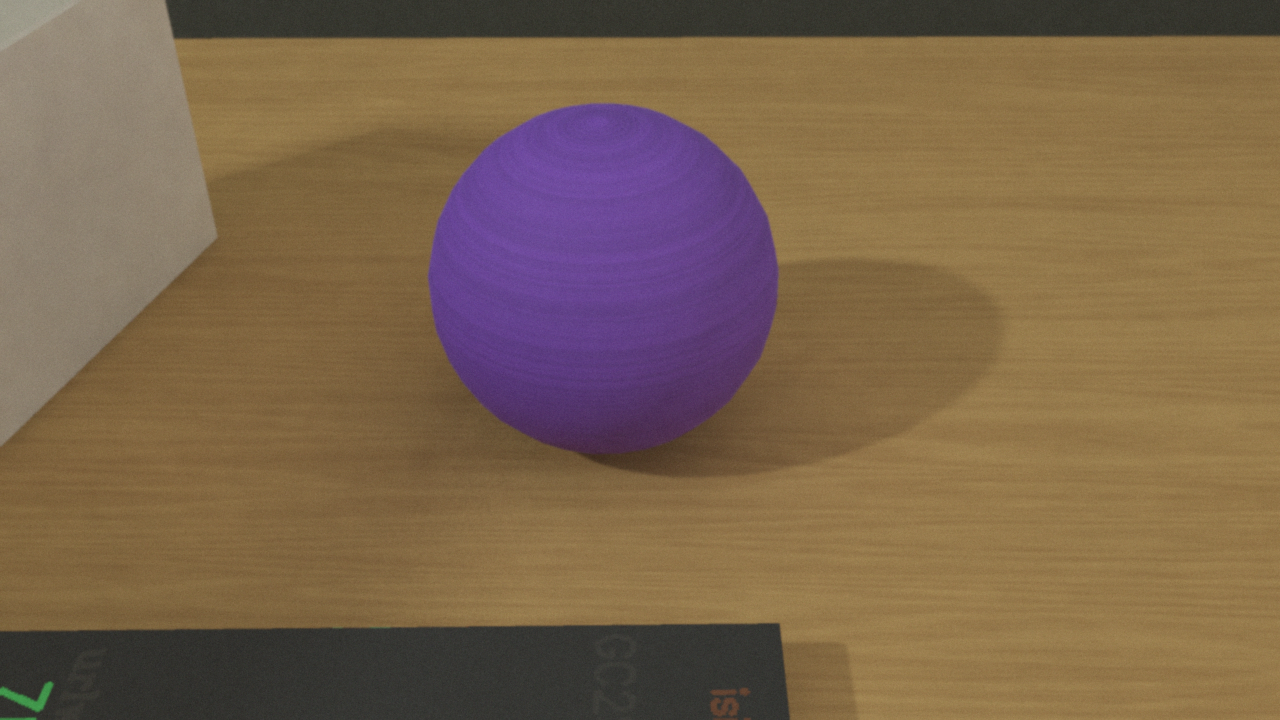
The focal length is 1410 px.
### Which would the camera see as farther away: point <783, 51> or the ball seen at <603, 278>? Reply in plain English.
It would be point <783, 51>.

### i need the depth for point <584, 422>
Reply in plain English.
Looks like 25.1 cm.

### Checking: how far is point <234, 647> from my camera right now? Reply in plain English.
Its depth is about 22.5 cm.

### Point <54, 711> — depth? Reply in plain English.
Its depth is about 21.5 cm.

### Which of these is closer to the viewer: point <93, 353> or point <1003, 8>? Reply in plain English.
Should be point <93, 353>.

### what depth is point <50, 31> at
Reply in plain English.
Estimated at 28.0 cm.

